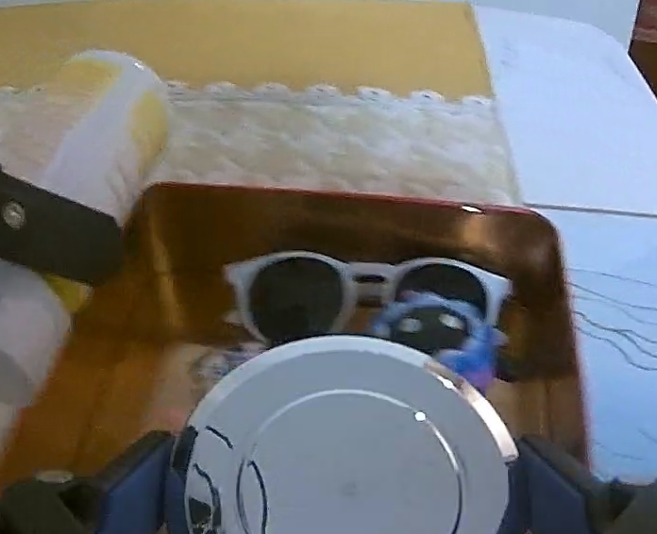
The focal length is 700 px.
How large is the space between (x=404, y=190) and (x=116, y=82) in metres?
0.22

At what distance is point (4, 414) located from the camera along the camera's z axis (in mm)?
282

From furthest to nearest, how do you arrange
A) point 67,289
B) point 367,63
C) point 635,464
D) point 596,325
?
1. point 367,63
2. point 596,325
3. point 635,464
4. point 67,289

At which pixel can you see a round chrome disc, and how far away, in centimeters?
(346, 497), 11.8 centimeters

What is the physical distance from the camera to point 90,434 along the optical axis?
0.872ft

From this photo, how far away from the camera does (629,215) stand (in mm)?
379

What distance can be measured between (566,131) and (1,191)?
1.280ft

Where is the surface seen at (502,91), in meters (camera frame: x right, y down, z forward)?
(0.121, -0.124, 0.472)

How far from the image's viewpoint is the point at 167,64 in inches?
19.70

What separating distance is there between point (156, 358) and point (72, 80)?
0.15 metres

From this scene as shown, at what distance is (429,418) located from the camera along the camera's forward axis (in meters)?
0.12

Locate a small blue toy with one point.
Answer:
(446, 342)

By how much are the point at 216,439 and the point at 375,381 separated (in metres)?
0.03

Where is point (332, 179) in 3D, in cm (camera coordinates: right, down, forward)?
(0.2, -4.9, 39.6)

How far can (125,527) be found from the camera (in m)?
0.10

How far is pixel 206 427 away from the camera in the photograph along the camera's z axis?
123 mm

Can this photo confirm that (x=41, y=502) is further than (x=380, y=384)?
No

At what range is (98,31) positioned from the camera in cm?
55.1
